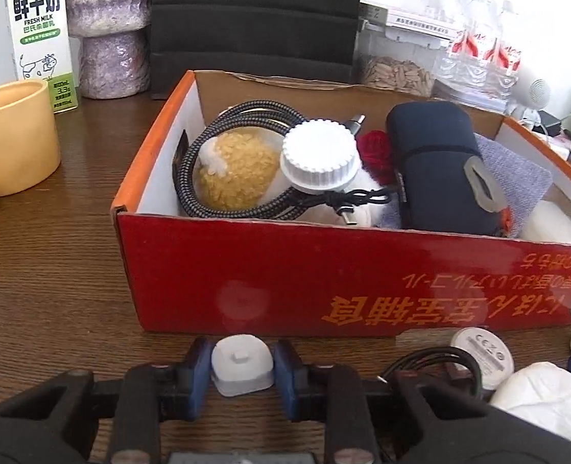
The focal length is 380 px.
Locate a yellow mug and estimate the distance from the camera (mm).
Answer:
(1, 143), 227 mm

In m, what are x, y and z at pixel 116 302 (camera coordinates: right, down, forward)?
(-0.089, 0.037, 0.185)

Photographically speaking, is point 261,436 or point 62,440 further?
point 261,436

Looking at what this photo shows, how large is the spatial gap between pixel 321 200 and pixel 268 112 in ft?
0.255

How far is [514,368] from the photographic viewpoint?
0.177 m

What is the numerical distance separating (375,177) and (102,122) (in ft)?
0.990

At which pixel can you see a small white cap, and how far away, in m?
[242, 368], 0.131 m

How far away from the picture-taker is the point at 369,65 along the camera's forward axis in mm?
461

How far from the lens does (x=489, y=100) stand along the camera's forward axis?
46.6 cm

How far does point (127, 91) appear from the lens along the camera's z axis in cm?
45.7

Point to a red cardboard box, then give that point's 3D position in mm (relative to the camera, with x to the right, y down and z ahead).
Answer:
[348,292], at (27, 25, 160)

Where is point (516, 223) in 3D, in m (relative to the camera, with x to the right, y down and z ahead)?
(0.168, -0.009, 0.240)

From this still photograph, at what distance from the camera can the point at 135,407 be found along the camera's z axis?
0.072 metres

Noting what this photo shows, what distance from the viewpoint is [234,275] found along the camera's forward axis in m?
0.149

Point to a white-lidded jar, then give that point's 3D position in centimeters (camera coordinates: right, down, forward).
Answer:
(320, 156), at (1.7, -3.7, 18.4)

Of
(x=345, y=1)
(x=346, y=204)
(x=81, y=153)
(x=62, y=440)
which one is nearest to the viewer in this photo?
(x=62, y=440)

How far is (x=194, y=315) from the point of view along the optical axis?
0.539 ft

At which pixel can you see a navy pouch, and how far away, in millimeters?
[440, 169], 245 millimeters

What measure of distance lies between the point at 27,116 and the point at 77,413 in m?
0.262

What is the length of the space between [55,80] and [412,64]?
0.459m

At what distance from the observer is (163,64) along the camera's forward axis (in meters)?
0.435

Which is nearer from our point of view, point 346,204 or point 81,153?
point 346,204
